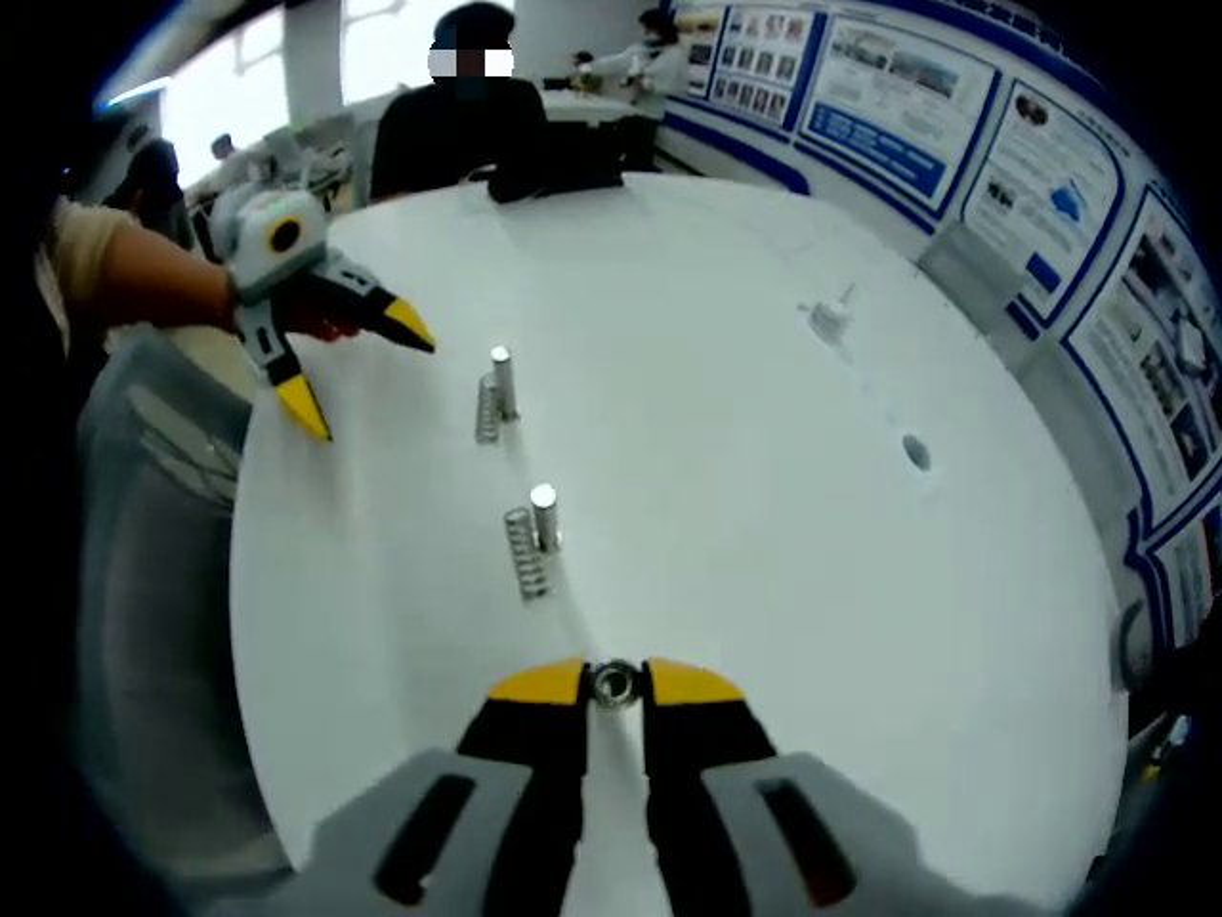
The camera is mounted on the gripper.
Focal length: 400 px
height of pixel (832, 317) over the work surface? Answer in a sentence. Relative to the work surface, the height of pixel (832, 317) is 3 centimetres.
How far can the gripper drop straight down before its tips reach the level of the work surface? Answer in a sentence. The fingertips are 9 centimetres off the work surface.
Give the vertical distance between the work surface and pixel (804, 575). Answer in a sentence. Relative to the work surface, the height of pixel (804, 575) is 0 centimetres.
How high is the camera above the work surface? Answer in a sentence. The camera is 22 centimetres above the work surface.
